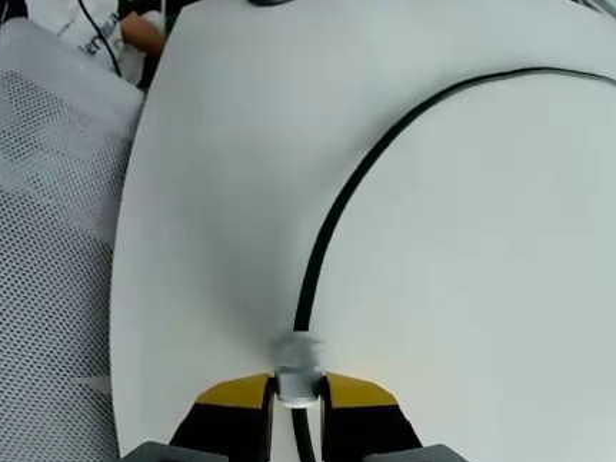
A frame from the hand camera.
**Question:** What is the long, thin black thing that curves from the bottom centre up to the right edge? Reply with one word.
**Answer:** Cable

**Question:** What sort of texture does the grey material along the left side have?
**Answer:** Mesh with small holes

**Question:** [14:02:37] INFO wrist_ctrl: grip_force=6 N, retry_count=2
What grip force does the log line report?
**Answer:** 6 N

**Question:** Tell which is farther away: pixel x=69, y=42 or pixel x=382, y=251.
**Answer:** Pixel x=69, y=42.

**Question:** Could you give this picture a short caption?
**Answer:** Gripper holding a grey fitting on a black cable

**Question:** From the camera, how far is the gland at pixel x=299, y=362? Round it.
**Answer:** 4 inches.

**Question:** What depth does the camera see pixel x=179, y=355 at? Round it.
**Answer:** 5 inches.

